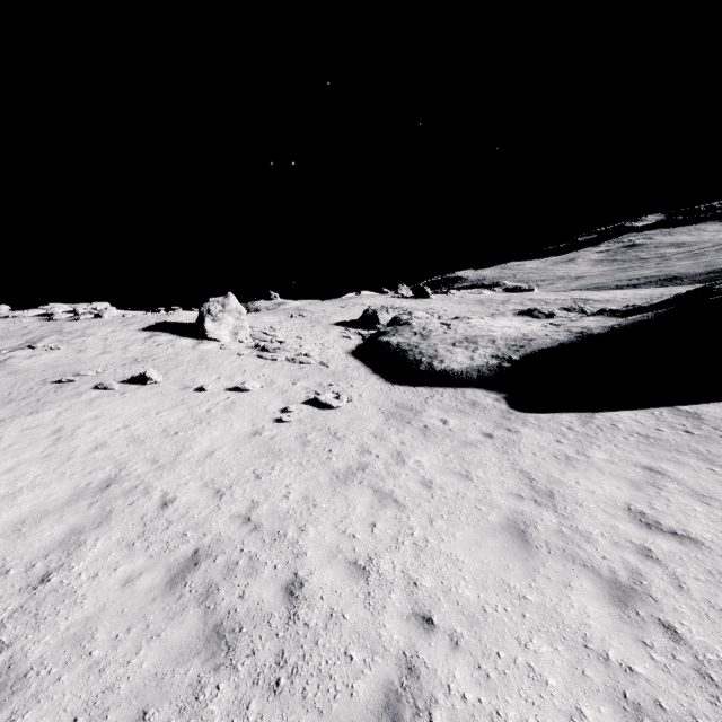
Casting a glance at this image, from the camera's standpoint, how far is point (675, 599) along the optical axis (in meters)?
5.16

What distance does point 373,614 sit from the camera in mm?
5016

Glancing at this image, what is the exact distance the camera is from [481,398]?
54.0 feet

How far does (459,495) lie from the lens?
320 inches

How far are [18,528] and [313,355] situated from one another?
16.7 m

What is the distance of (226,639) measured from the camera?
15.6 ft

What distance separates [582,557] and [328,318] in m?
32.1

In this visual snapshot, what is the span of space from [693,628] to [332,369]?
17236 mm

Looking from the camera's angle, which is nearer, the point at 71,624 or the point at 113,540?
the point at 71,624

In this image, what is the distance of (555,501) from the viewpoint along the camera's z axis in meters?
7.83

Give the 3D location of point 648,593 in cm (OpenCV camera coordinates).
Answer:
(420, 341, 528)

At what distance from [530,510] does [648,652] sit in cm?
313

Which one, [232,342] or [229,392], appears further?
[232,342]

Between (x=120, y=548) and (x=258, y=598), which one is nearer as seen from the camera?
(x=258, y=598)

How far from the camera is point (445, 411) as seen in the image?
14602 mm

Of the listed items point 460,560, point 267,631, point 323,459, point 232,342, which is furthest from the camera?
point 232,342

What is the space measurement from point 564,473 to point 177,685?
8.86 m

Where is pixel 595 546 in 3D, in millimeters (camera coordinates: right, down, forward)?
(4116, 3263, 6348)

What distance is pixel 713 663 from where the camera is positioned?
13.8 ft

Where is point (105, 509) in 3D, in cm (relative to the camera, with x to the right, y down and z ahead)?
(-552, 321, 780)

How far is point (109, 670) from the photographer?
4406 mm

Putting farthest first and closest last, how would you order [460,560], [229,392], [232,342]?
1. [232,342]
2. [229,392]
3. [460,560]

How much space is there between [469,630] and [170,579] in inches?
183
